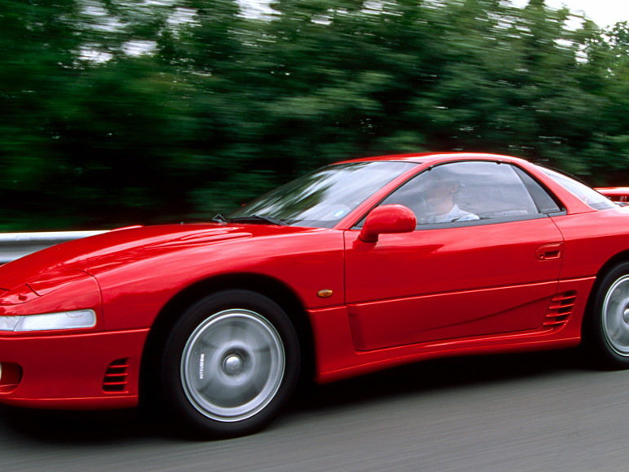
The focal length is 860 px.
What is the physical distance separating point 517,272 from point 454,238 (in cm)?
46

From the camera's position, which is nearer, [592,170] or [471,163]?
[471,163]

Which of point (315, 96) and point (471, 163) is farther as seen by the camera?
point (315, 96)

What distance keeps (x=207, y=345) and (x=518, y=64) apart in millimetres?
8951

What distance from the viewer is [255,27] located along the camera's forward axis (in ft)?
32.8

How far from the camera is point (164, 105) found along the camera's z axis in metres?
9.06

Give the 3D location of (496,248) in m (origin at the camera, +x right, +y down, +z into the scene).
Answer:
(1.00, 0.07, 4.70)

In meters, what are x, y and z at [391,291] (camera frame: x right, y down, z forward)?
(0.39, 0.28, 4.32)

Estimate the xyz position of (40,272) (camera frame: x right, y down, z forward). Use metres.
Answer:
(-1.24, 0.17, 3.90)

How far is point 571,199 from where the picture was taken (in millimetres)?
5222

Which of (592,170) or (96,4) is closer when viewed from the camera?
(96,4)

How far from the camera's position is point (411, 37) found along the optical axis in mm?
10833

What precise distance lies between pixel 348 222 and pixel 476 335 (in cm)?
98

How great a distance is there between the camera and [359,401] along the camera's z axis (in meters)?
4.54

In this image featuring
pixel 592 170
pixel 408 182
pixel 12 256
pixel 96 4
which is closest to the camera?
pixel 408 182

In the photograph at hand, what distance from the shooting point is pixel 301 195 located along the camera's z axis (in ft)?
16.3

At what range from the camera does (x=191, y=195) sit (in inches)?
376

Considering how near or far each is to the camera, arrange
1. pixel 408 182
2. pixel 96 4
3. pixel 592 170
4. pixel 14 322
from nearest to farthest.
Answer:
pixel 14 322
pixel 408 182
pixel 96 4
pixel 592 170

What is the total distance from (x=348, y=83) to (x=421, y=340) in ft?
20.2

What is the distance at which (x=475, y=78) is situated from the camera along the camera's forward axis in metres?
11.0

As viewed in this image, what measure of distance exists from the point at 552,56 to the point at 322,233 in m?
8.93

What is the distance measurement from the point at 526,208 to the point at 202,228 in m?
1.91

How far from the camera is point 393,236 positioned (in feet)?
14.4
